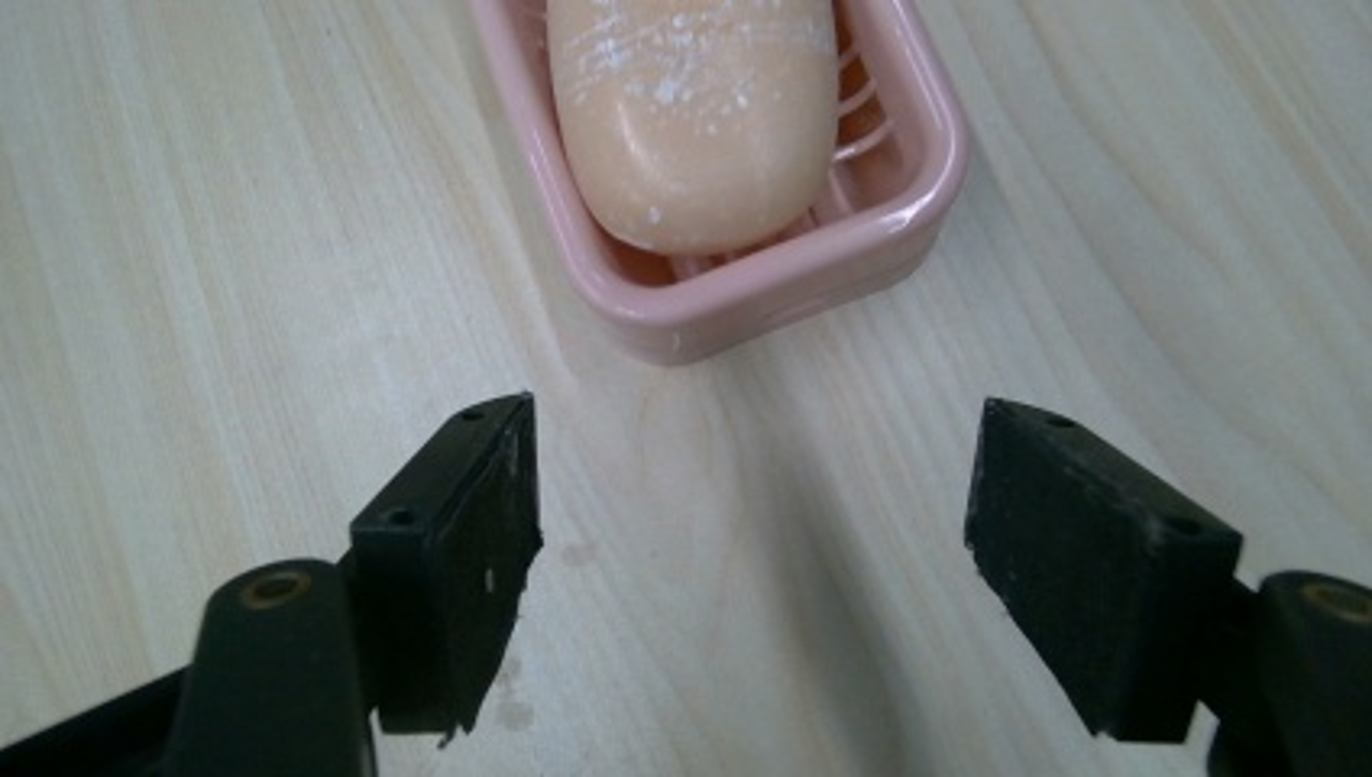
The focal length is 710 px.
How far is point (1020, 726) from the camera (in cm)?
15.2
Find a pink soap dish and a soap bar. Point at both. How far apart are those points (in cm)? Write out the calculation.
Pink soap dish: pixel (684, 309), depth ≈ 13.9 cm
Soap bar: pixel (694, 79), depth ≈ 12.9 cm
Offset in the image plane ≈ 4.1 cm
Depth offset = 13.9 - 12.9 = 1.0 cm
Distance = √(offset in the image plane² + depth offset²) = √(4.1² + 1.0²) = 4.2 cm
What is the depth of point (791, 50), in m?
0.130
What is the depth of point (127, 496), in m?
0.179
